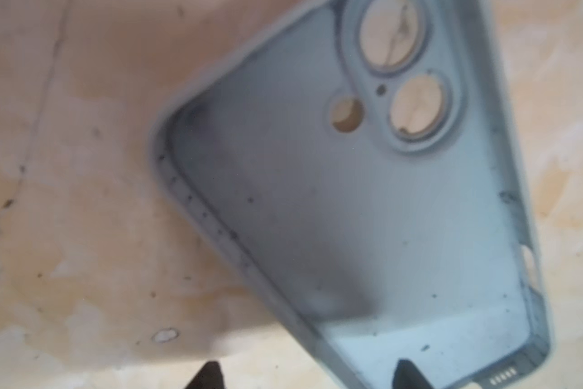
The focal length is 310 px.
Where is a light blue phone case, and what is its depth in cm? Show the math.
Pixel: (360, 200)
Endpoints: (267, 304), (510, 116)
Apparent span = sqrt((510 - 267)^2 + (304 - 116)^2) = 307 px
Actual span ≈ 8.4 cm
Depth = focal length * actual span / apparent span = 310 * 8.4 / 307 = 8.5 cm
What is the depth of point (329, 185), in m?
0.081
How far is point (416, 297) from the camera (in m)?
0.105
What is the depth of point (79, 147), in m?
0.068
